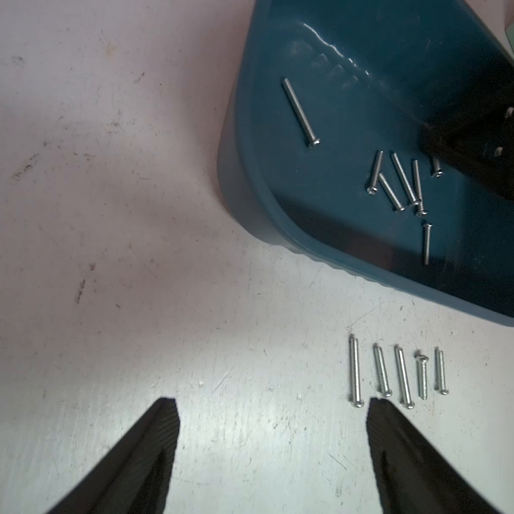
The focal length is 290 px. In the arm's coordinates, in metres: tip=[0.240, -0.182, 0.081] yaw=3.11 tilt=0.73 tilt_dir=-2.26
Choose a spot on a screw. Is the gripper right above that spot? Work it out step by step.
Screw: at (313, 140)
Where the gripper would land: (208, 362)
Error right in the picture ≈ 0.064 m
Error up in the picture ≈ 0.127 m
Picture right, in the arm's axes = (cos(yaw), sin(yaw)) = (cos(3.11), sin(3.11)) = (-1.000, 0.032)
Picture up, in the arm's axes = (-sin(yaw), cos(yaw)) = (-0.032, -1.000)
Move = error right · picture right + error up · picture up = 0.064 · (-1.000, 0.032) + 0.127 · (-0.032, -1.000) = (-0.068, -0.125) m
Goal = tip + move = (0.240, -0.182) + (-0.068, -0.125) = (0.172, -0.307) m
Length of the move = √((-0.068)² + (-0.125)²) = 0.142 m
Lined up (within 0.02 m)? 0.142 ≥ 0.02, so no
